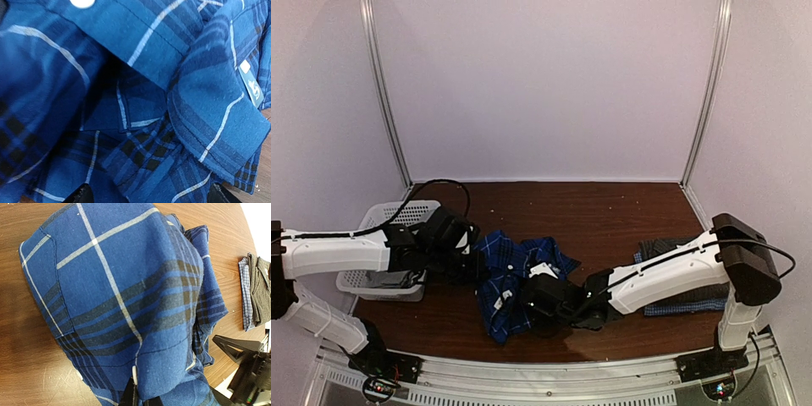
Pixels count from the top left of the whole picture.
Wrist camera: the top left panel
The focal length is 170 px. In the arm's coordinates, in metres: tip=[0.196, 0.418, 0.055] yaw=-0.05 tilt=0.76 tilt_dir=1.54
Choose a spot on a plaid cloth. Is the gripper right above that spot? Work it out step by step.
Plaid cloth: at (150, 134)
Spot straight below the gripper: (151, 191)
Gap right in the picture: about 0.001 m
Gap up in the picture: about 0.041 m
Picture right, in the arm's axes = (cos(yaw), sin(yaw)) = (cos(-0.05), sin(-0.05)) = (0.999, -0.050)
Picture up, in the arm's axes = (-sin(yaw), cos(yaw)) = (0.050, 0.999)
Move = gap right * picture right + gap up * picture up = 0.001 * (0.999, -0.050) + 0.041 * (0.050, 0.999) = (0.003, 0.041) m
New position = tip + move = (0.196, 0.418) + (0.003, 0.041) = (0.199, 0.459) m
Distance to move = sqrt(0.003^2 + 0.041^2) = 0.041 m
Lined up (within 0.02 m)? 0.041 >= 0.02, so no
